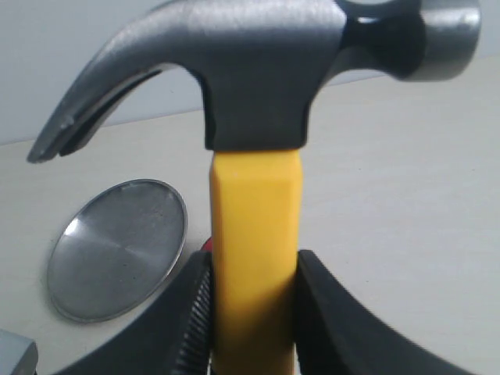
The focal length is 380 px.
Operator: Tell me how the hand must move, in its own frame, to be at the hammer located at x=261, y=58.
A: right: 1 mm / down: 68 mm / back: 21 mm B: right: 1 mm / up: 68 mm / back: 21 mm
Robot: B
